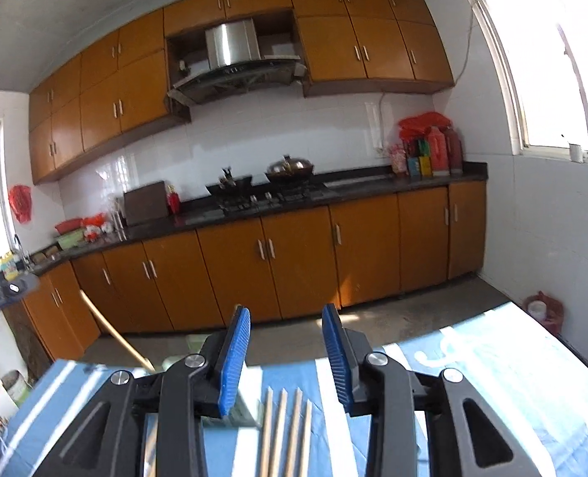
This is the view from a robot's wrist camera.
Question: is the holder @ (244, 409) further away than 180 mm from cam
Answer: Yep.

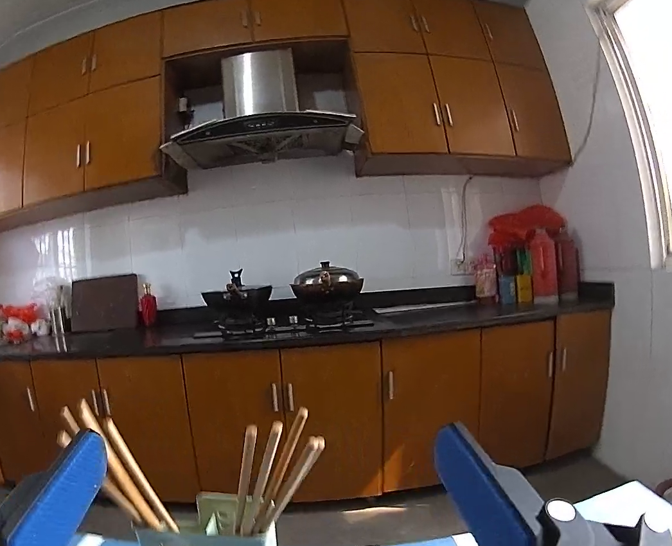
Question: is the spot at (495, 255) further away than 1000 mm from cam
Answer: Yep.

